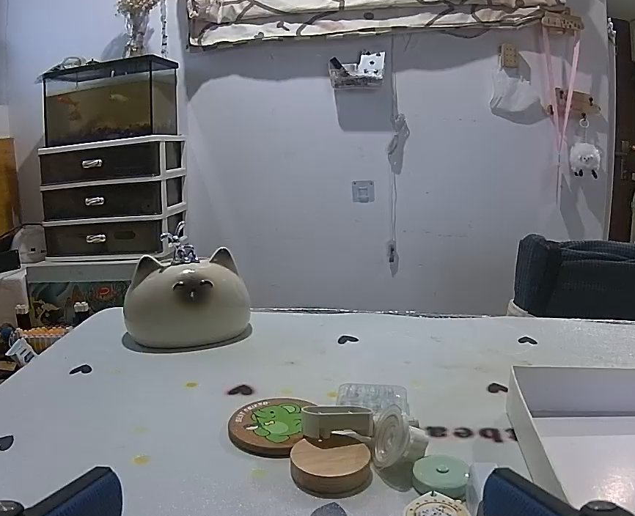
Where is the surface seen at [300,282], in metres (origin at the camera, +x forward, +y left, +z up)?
(1.444, 0.045, -0.065)

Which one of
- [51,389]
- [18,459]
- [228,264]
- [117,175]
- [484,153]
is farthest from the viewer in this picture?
[484,153]

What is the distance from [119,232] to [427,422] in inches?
37.18

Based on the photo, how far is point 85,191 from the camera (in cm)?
121.7

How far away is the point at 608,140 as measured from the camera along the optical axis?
1.273 metres

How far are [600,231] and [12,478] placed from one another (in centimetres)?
140.9

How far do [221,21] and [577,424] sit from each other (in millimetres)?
1201

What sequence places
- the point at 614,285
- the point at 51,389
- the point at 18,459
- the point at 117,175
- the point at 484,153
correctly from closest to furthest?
the point at 18,459
the point at 51,389
the point at 614,285
the point at 117,175
the point at 484,153

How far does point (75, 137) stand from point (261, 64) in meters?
0.492

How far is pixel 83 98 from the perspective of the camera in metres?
1.210

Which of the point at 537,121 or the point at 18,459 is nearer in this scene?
the point at 18,459

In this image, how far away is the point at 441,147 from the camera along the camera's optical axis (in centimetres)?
133.8

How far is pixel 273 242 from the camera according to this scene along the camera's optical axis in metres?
1.437

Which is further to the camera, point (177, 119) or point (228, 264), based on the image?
point (177, 119)

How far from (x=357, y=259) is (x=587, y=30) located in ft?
2.873

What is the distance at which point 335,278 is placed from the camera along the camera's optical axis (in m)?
1.433

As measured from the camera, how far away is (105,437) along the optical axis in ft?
1.560

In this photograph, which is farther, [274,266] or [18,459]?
[274,266]

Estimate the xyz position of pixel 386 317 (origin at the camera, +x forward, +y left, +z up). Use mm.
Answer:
(807, -103, -88)

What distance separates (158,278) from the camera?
0.688 metres

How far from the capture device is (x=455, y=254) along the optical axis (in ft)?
4.541

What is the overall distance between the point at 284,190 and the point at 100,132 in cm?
48.5

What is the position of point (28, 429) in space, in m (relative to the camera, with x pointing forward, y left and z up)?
(0.482, 0.295, -0.165)
